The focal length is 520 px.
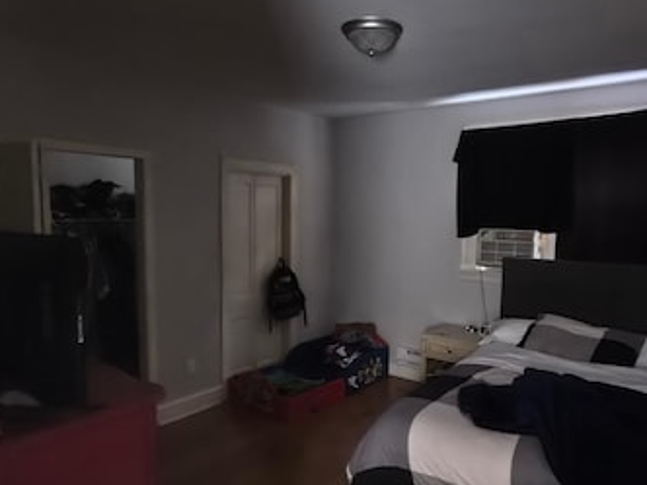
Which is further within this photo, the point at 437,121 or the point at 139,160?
the point at 437,121

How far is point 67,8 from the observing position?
92.3 inches

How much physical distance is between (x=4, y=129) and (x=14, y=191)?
39 cm

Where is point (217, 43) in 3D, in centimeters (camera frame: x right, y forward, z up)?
(-51, 267, 97)

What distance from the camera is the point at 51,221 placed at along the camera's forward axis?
3315 mm

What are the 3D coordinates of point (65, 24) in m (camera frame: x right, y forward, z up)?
(-1.16, 2.54, 0.99)

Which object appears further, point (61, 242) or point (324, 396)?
point (324, 396)

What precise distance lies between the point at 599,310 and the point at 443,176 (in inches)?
63.0

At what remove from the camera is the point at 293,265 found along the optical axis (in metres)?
4.60

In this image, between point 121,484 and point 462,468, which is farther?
point 462,468

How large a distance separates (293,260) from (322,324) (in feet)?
2.43

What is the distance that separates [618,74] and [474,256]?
65.7 inches

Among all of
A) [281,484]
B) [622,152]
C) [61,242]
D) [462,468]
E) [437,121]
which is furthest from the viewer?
[437,121]

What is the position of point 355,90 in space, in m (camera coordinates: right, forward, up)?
(0.24, 3.65, 1.05)

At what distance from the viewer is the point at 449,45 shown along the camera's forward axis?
2670 mm

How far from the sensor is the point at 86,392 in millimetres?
1417

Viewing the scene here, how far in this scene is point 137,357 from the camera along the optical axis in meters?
3.58

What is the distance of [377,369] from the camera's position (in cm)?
444

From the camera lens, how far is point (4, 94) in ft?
9.48

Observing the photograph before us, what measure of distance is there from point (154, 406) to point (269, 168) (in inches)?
117

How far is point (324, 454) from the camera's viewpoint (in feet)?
10.4

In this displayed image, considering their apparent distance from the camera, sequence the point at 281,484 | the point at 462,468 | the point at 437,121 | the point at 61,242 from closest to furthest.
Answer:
the point at 61,242
the point at 462,468
the point at 281,484
the point at 437,121

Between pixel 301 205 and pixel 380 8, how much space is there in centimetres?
257
